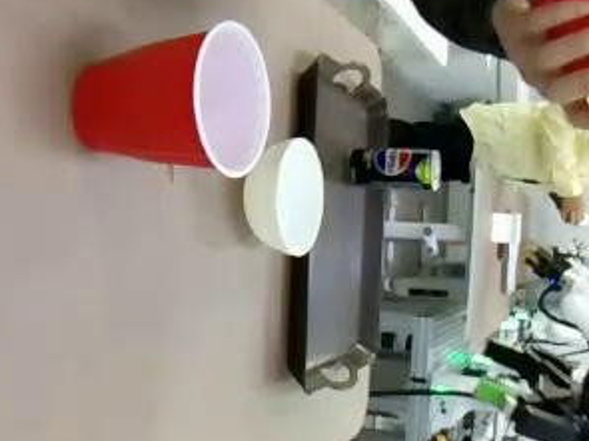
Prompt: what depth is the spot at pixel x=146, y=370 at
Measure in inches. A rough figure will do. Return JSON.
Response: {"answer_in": 22}

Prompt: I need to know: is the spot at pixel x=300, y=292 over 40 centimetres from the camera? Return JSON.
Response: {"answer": true}

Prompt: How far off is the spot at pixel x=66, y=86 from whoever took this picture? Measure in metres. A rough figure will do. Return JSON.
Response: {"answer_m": 0.45}

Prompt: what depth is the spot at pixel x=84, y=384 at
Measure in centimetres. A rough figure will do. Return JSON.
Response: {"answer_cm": 48}

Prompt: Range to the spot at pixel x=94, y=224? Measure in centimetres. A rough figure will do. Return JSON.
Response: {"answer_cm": 49}

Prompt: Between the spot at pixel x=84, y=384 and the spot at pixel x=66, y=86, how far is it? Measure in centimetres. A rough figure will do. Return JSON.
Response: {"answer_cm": 20}

